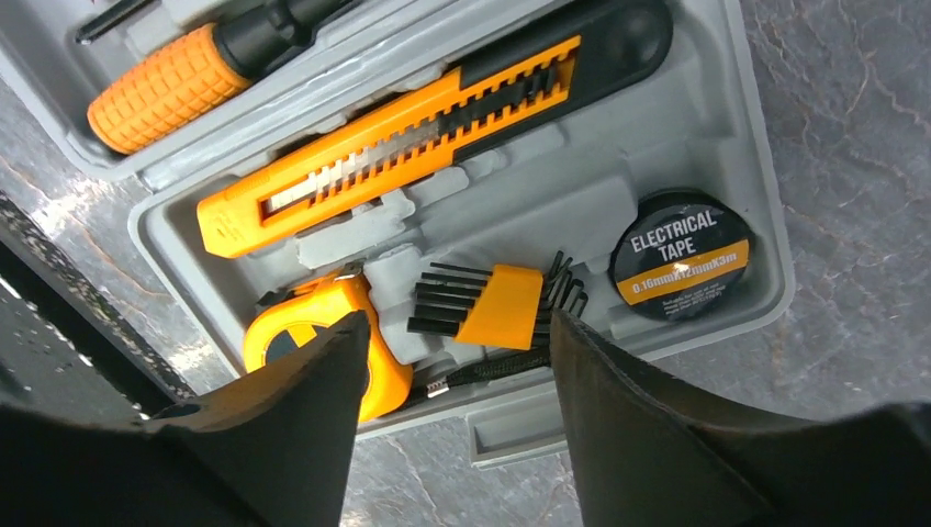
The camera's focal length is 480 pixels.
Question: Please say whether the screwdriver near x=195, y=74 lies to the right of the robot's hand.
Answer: No.

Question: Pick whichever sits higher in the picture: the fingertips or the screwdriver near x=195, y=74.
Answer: The screwdriver near x=195, y=74.

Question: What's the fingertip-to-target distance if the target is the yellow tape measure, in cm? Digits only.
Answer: 4.9

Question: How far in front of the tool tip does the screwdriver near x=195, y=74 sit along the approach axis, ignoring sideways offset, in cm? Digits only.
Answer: 4.9

